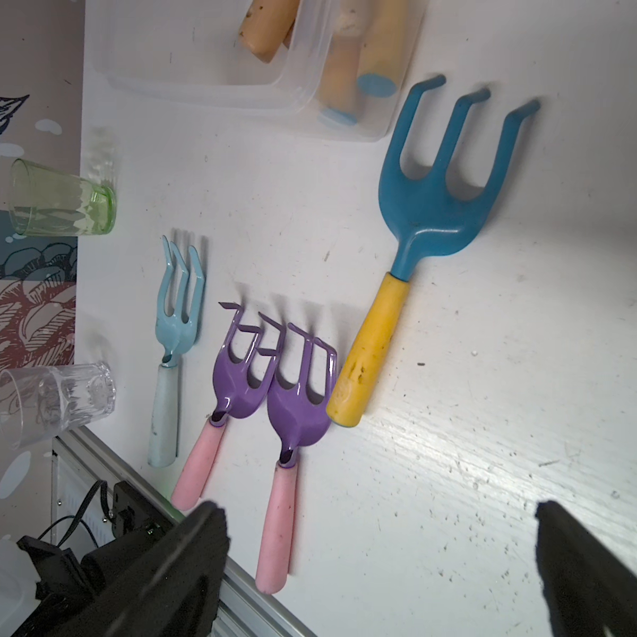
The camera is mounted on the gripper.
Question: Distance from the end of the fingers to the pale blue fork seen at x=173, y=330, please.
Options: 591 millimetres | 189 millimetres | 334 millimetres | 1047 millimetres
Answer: 334 millimetres

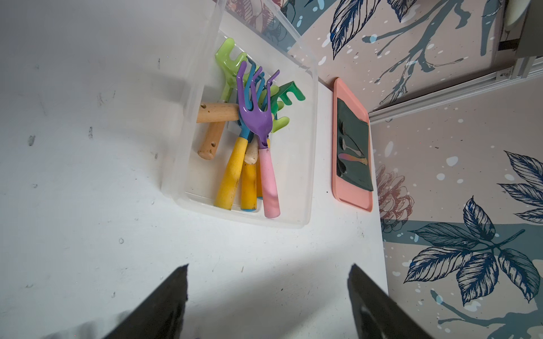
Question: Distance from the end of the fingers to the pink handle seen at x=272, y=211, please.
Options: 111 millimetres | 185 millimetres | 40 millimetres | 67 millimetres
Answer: 185 millimetres

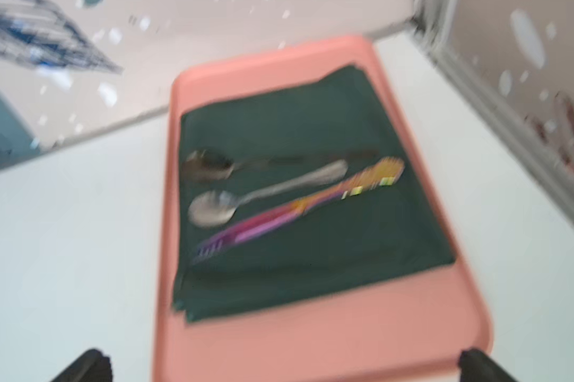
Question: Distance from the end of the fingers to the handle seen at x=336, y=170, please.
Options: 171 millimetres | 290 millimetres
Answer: 290 millimetres

